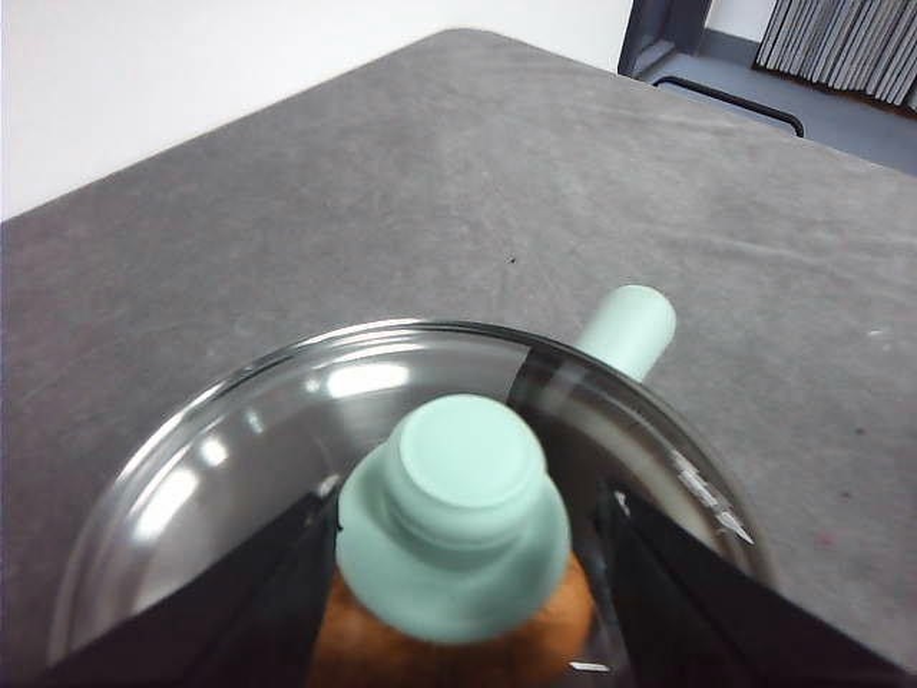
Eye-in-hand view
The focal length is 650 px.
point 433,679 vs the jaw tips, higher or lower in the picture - Lower.
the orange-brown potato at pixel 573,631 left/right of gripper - Right.
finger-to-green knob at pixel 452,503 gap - 0.8 cm.
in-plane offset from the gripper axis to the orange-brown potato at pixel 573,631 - 2.2 cm to the right, 3.8 cm down.
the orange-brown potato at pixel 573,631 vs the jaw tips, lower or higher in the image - Lower.
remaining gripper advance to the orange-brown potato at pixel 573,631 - 0.8 cm.
